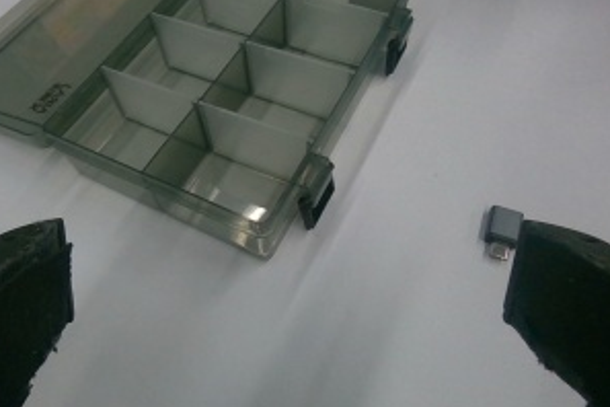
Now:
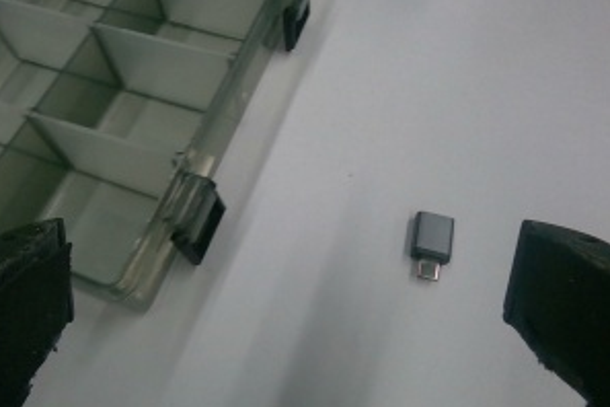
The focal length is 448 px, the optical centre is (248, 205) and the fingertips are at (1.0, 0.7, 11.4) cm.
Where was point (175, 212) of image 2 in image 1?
[305, 181]
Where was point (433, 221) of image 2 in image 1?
[505, 214]
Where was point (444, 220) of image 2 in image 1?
[514, 214]
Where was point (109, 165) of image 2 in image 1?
[246, 147]
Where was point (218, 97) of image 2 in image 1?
[340, 102]
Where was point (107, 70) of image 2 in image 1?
[244, 79]
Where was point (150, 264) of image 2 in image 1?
[285, 216]
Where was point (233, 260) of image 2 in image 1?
[337, 230]
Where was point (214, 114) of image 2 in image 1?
[336, 115]
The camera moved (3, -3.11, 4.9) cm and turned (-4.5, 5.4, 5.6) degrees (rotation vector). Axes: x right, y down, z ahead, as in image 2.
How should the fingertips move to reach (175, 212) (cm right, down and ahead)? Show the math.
Match in image 1: (305, 181)
Lens distortion: small
Without the rotation = (305, 181) rotated by (4.5, -5.4, -5.6) degrees = (258, 142)
Parallax in x = 258 - 175 = 83 px
Pixels from centre = 258 - 248 = 10 px
Depth = (focal length * move right - pixels from centre * move ahead) / parallax = (448 * 3 - 10 * 4.9) / 83 = (1344 - 49) / 83 = 1295 / 83 = 15.6 cm
Right of the camera = (x - centre x) * depth / focal length = (175 - 248) * 15.6 / 448 = -2.5 cm
Down from the camera = (y - centre y) * depth / focal length = (212 - 205) * 15.6 / 448 = 0.2 cm
From the fingertips = (right, down, depth) - fingertips = (-2.5, 0.2, 15.6) - (1.0, 0.7, 11.4) = (-3.5, -0.5, 4.2) cm
Between the fingers? no
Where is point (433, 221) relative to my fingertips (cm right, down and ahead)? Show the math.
Match in image 1: (505, 214)
Lens distortion: small
Without the rotation = (505, 214) rotated by (4.5, -5.4, -5.6) degrees = (450, 157)
Parallax in y = 157 - 221 = -64 px
Pixels from centre = 157 - 205 = -48 px
Depth = (focal length * move down - pixels from centre * move ahead) / parallax = (448 * (-3.11) - (-48) * 4.9) / (-64) = (-1393.28 - (-235.2)) / (-64) = -1158.08 / (-64) = 18.1 cm
Right of the camera = (x - centre x) * depth / focal length = (433 - 248) * 18.1 / 448 = 7.5 cm
Down from the camera = (y - centre y) * depth / focal length = (221 - 205) * 18.1 / 448 = 0.6 cm
From the fingertips = (right, down, depth) - fingertips = (7.5, 0.6, 18.1) - (1.0, 0.7, 11.4) = (6.5, -0.1, 6.7) cm
Between the fingers? no
